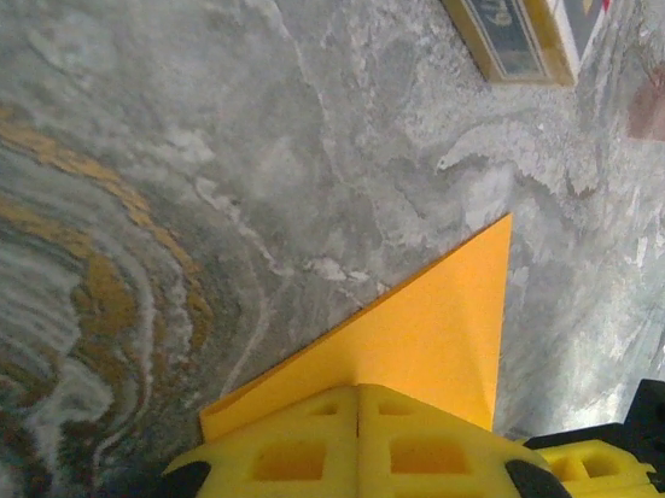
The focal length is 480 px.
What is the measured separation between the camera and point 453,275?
112 millimetres

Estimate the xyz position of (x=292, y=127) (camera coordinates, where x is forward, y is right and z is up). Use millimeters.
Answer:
(67, -6, 17)

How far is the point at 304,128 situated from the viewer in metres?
0.069

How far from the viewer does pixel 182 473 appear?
62 millimetres

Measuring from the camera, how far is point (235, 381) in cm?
7.3

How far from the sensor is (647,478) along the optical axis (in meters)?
0.143

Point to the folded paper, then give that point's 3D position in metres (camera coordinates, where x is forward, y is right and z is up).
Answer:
(438, 318), at (0.113, 0.025, -0.017)

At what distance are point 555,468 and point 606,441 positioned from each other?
0.82 inches

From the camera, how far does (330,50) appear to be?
6.8cm

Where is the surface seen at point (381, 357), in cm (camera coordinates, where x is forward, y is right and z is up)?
(9.9, 1.0, -2.3)

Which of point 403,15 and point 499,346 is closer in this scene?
point 403,15

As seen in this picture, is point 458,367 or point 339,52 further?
point 458,367

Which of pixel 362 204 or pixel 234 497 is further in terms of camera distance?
pixel 362 204

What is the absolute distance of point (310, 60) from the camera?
0.066 meters

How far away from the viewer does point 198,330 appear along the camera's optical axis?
6.5 cm

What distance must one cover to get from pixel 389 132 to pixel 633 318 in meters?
0.336

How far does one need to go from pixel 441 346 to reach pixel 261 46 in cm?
8.5

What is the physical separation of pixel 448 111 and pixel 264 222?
0.049 metres
